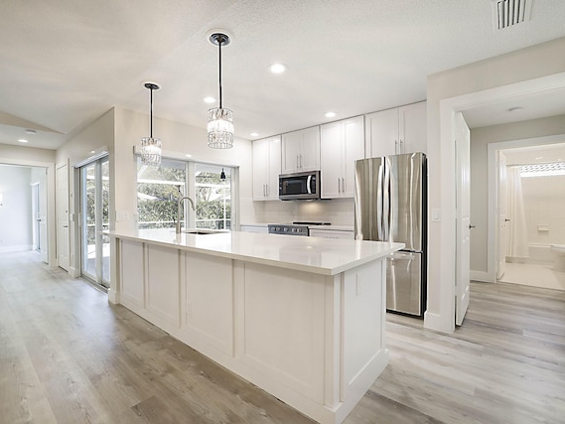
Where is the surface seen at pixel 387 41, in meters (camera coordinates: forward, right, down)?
(2.27, 0.81, -1.32)

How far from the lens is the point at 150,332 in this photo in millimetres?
2717

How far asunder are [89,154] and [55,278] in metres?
2.25

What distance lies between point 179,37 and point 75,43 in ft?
2.79

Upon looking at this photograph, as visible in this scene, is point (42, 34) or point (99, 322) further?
point (99, 322)

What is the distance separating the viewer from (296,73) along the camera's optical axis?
112 inches

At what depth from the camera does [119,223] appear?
3679 mm

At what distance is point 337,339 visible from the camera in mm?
1532

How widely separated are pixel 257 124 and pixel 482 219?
12.3 feet

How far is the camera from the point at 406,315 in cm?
315

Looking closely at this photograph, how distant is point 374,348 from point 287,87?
262 centimetres

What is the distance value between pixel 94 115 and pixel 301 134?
3.00m

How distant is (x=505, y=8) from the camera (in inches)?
74.1

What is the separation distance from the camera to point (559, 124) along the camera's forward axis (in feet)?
12.6

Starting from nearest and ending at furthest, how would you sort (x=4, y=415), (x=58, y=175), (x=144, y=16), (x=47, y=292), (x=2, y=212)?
(x=4, y=415)
(x=144, y=16)
(x=47, y=292)
(x=58, y=175)
(x=2, y=212)

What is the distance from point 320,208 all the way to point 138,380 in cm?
367

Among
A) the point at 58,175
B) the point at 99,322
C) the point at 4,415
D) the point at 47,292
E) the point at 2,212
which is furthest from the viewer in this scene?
the point at 2,212

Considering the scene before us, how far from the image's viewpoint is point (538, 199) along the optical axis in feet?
19.8

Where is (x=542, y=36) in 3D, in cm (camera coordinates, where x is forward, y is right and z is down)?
(218, 192, -130)

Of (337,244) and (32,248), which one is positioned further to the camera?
(32,248)

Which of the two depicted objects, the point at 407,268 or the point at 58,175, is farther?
the point at 58,175

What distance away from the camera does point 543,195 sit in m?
5.96

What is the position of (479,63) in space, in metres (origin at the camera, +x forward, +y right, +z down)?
(2.54, 1.70, -1.29)
